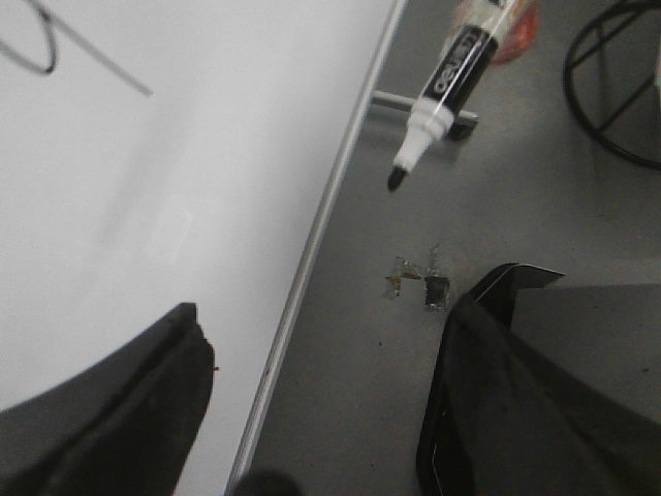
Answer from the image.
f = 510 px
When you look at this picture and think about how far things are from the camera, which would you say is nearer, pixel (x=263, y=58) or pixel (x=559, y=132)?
Pixel (x=263, y=58).
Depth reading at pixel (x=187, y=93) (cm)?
Roughly 34.0 cm.
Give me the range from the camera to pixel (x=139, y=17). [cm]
Roughly 31.0 cm.
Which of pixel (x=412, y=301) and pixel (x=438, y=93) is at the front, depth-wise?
Pixel (x=438, y=93).
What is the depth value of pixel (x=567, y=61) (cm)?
Roughly 126.1 cm.
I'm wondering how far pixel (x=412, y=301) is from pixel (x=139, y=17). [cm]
Roughly 90.2 cm.
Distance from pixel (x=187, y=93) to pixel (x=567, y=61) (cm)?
Roughly 118.7 cm.
